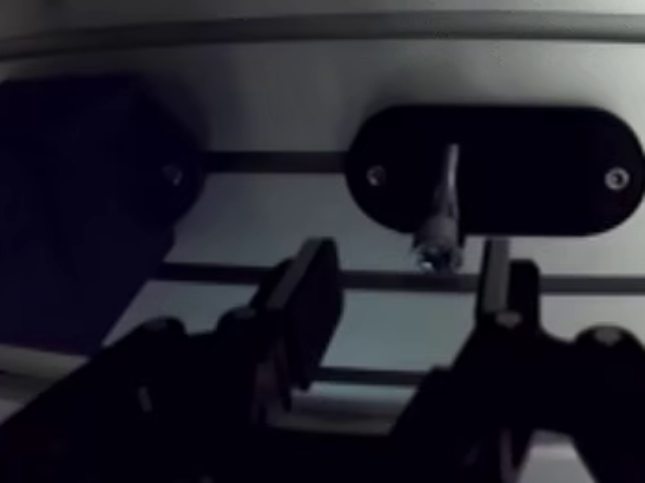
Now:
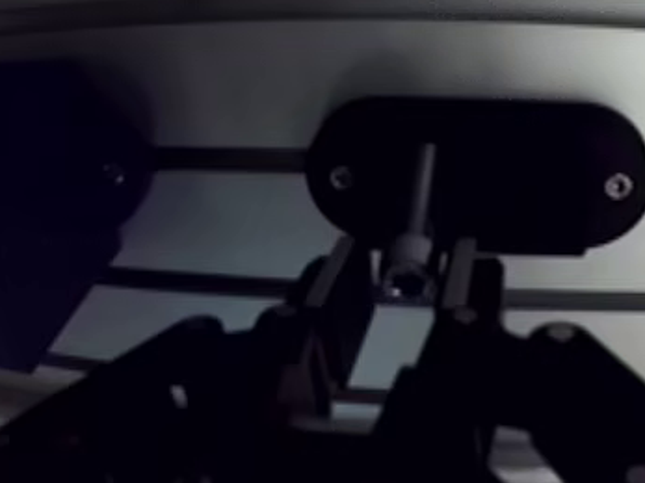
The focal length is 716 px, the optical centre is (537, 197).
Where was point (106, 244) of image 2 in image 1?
[161, 240]
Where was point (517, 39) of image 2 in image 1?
[528, 54]
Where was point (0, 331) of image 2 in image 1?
[71, 311]
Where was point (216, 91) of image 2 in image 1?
[265, 102]
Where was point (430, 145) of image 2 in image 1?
[454, 146]
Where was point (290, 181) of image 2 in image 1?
[331, 180]
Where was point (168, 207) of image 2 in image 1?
[218, 206]
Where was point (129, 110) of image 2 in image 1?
[185, 119]
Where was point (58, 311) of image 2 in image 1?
[121, 296]
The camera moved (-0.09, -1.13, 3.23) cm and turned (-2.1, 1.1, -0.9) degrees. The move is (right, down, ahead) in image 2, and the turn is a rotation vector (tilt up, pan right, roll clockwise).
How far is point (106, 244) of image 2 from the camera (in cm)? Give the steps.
Same point in image 1: (161, 240)
Lens distortion: too large to triangulate
Depth ≈ 21.6 cm
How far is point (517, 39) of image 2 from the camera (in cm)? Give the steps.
Same point in image 1: (528, 54)
Lens distortion: small
Corrected for the turn = (528, 54) rotated by (2.1, -1.1, 0.9) degrees = (517, 26)
Parallax in y = 26 − 39 = -13 px
Pixels from centre = 26 − 197 = -171 px
Depth = (focal length × move down − pixels from centre × move ahead) ÷ parallax = (716 × (-1.13) − (-171) × 3.23) ÷ (-13) = (-809.08 − (-552.33)) ÷ (-13) = -256.75 ÷ (-13) = 19.8 cm
